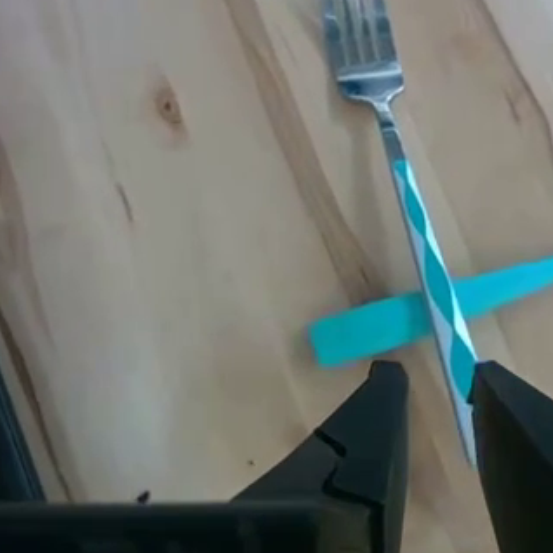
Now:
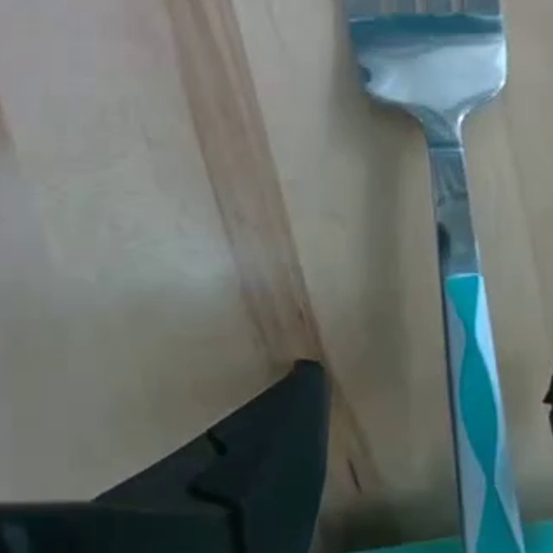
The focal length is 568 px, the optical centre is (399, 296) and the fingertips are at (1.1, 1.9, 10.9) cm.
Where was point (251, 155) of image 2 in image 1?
[298, 134]
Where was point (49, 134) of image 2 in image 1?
[206, 130]
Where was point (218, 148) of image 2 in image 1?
[282, 131]
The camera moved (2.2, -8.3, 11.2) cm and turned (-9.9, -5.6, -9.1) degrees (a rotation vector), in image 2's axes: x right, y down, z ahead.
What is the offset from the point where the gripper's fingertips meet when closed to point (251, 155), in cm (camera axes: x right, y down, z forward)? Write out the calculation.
In image 1: (298, 134)
Lens distortion: small
With the camera's turn undone = (298, 134) rotated by (9.9, 5.6, 9.1) degrees = (386, 13)
Parallax in y = 13 - 155 = -142 px
Pixels from centre = 13 - 296 = -283 px
Depth = (focal length * move down - pixels from centre * move ahead) / parallax = (568 * (-8.3) - (-283) * 11.2) / (-142) = (-4714.4 - (-3169.6)) / (-142) = -1544.8 / (-142) = 10.9 cm
Right of the camera = (x - centre x) * depth / focal length = (251 - 399) * 10.9 / 568 = -2.8 cm
Down from the camera = (y - centre y) * depth / focal length = (155 - 296) * 10.9 / 568 = -2.7 cm
From the fingertips = (right, down, depth) - fingertips = (-2.8, -2.7, 10.9) - (1.1, 1.9, 10.9) = (-3.9, -4.6, 0.0) cm
Between the fingers? no
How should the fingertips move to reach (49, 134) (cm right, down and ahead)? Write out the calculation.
In image 1: (206, 130)
Lens distortion: small
With the camera's turn undone = (206, 130) rotated by (9.9, 5.6, 9.1) degrees = (292, -3)
Parallax in x = 292 - 49 = 243 px
Pixels from centre = 292 - 399 = -107 px
Depth = (focal length * move right - pixels from centre * move ahead) / parallax = (568 * 2.2 - (-107) * 11.2) / 243 = (1249.6 - (-1198.4)) / 243 = 2448 / 243 = 10.1 cm
Right of the camera = (x - centre x) * depth / focal length = (49 - 399) * 10.1 / 568 = -6.2 cm
Down from the camera = (y - centre y) * depth / focal length = (134 - 296) * 10.1 / 568 = -2.9 cm
From the fingertips = (right, down, depth) - fingertips = (-6.2, -2.9, 10.1) - (1.1, 1.9, 10.9) = (-7.3, -4.8, -0.8) cm
Between the fingers? no
